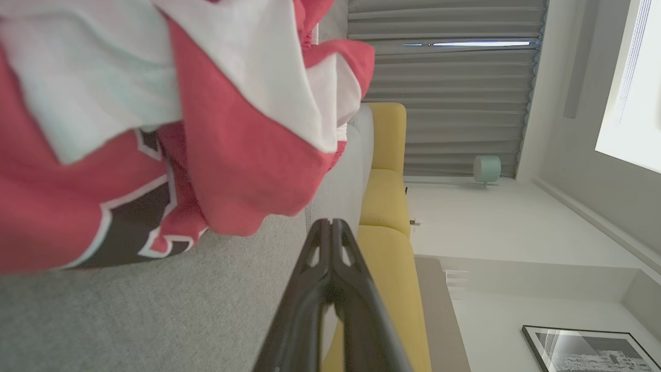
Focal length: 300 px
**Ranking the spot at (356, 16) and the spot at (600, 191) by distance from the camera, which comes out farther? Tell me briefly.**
The more distant is the spot at (356, 16).

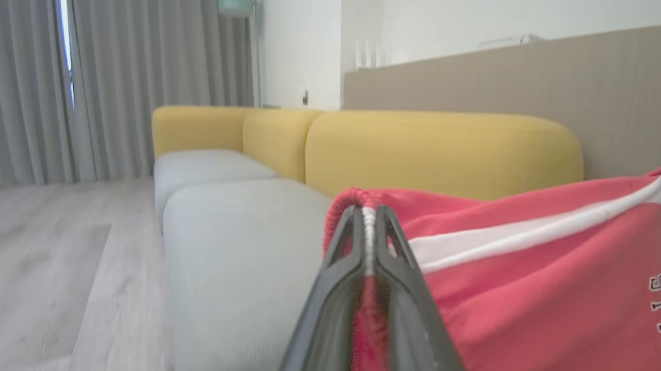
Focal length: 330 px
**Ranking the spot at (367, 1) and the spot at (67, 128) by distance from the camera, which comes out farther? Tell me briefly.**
The more distant is the spot at (67, 128).

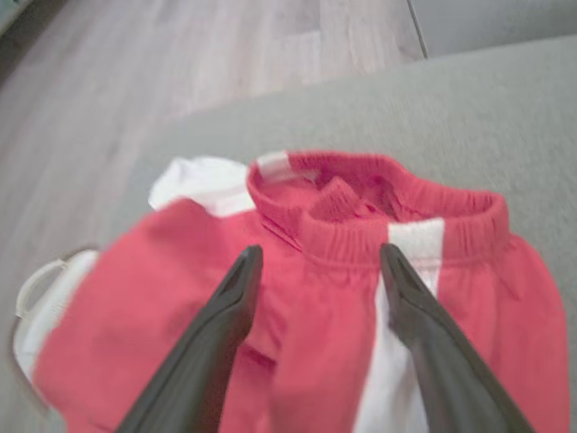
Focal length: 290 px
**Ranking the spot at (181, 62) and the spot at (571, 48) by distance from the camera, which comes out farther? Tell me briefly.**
The more distant is the spot at (181, 62).

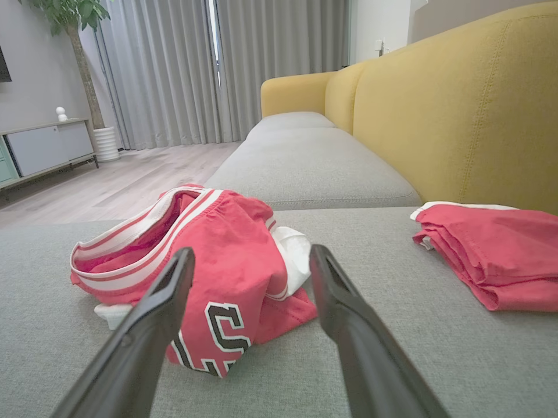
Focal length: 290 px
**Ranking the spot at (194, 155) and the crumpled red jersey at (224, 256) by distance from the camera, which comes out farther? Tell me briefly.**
The more distant is the spot at (194, 155).

